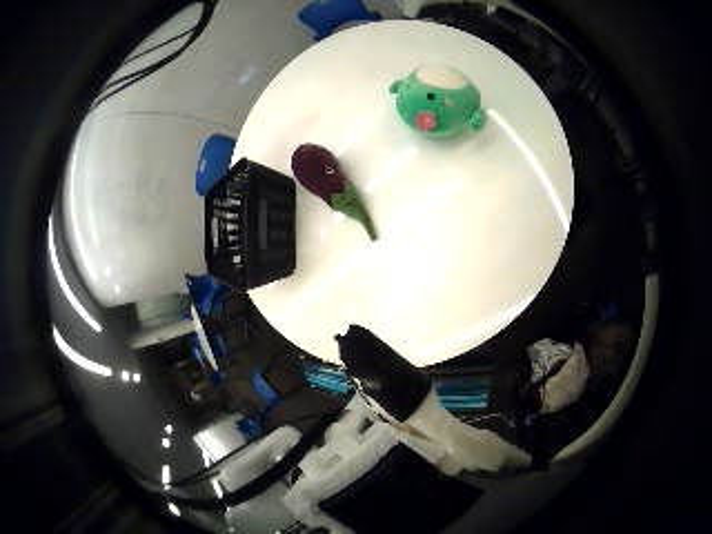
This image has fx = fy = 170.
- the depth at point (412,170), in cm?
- 24.7 centimeters
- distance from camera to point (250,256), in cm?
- 29.6 centimeters
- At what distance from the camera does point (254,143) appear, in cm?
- 48.9 centimeters
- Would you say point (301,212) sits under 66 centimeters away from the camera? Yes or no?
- yes
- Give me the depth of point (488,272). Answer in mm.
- 207 millimeters
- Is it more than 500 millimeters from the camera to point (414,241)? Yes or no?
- no
